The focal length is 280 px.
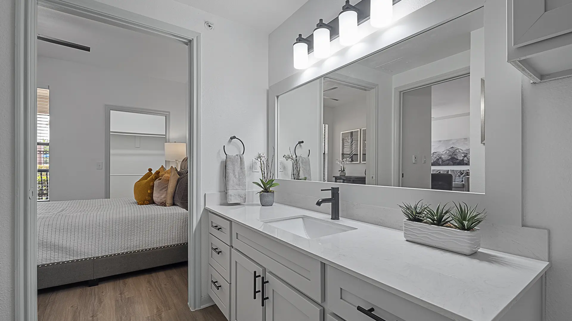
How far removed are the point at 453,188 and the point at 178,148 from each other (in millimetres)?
4347

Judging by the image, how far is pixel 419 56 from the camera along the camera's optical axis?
4.54ft

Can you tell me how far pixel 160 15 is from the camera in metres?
2.10

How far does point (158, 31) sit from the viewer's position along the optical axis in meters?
2.11

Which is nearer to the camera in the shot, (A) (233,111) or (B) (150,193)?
(A) (233,111)

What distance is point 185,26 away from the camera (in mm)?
2191

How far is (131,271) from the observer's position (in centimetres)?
279

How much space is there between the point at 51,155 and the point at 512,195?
16.3ft

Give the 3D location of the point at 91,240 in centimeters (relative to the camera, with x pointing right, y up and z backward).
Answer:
(-179, -74, -254)

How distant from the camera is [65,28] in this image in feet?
9.64

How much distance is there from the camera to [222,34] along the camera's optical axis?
2357mm

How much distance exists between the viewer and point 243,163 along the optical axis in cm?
238

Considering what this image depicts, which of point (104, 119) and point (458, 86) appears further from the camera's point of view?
point (104, 119)

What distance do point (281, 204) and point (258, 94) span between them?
1047 millimetres

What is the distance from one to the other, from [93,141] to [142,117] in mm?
960

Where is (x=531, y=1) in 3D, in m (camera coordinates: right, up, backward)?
(0.64, 0.42, -0.72)

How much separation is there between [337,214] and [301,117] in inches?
35.0

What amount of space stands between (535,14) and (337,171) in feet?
4.17

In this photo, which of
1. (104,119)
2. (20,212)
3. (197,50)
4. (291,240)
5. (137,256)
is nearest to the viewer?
(291,240)

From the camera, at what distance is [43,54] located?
3686mm

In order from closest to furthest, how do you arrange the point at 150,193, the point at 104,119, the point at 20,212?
the point at 20,212
the point at 150,193
the point at 104,119

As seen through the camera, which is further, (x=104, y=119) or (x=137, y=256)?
(x=104, y=119)

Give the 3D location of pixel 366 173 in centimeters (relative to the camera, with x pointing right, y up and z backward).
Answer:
(48, -8, -165)
